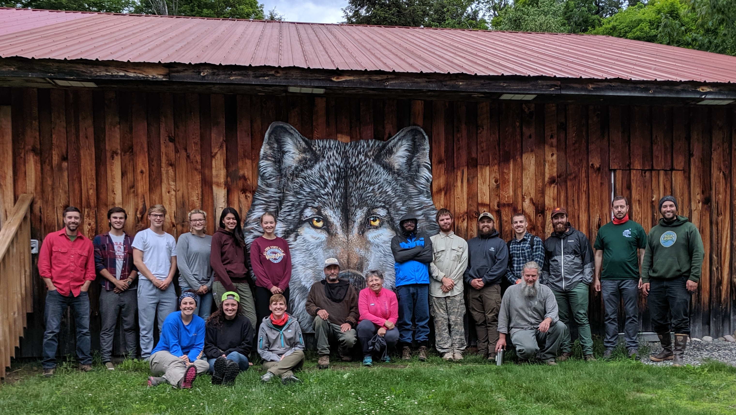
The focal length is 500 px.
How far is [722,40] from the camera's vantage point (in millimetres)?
12961

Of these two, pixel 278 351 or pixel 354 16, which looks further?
pixel 354 16

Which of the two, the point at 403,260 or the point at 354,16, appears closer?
the point at 403,260

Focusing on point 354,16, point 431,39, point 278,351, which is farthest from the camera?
point 354,16

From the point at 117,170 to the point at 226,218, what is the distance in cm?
139

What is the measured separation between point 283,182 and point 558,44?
16.8 ft

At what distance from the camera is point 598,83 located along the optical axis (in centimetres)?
532

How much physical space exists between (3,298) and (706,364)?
669 centimetres

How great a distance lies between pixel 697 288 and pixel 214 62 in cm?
626

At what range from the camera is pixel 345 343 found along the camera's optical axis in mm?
5129

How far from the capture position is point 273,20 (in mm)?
9273

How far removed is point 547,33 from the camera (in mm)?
9281

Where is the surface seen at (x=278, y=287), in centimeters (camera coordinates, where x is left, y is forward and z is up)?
(95, 528, -85)

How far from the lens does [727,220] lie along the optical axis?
6.34m

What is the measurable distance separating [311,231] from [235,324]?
145 centimetres

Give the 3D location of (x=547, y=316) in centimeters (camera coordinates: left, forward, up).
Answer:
(-182, 507, -111)

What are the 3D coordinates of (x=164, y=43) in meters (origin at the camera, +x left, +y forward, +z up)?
(2.31, 5.69, 1.86)

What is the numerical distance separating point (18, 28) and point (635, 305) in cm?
813

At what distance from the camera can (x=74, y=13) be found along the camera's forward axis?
8227 millimetres

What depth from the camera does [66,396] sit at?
3938 mm

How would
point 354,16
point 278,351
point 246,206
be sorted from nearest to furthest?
point 278,351 → point 246,206 → point 354,16

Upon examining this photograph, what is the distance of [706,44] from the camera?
45.1 feet
